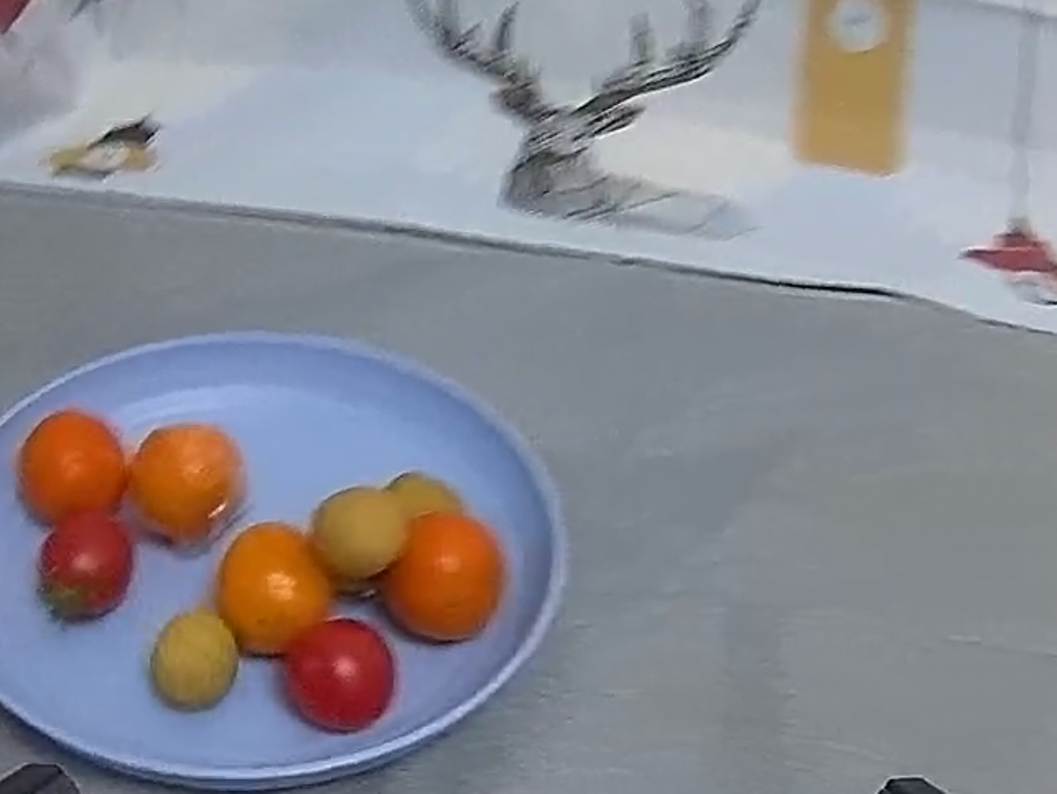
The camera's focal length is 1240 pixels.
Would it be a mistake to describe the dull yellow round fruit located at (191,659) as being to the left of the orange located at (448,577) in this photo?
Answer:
no
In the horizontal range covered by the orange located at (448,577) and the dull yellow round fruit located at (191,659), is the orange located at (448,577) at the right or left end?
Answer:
right
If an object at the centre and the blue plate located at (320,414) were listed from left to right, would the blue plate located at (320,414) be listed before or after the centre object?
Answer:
before
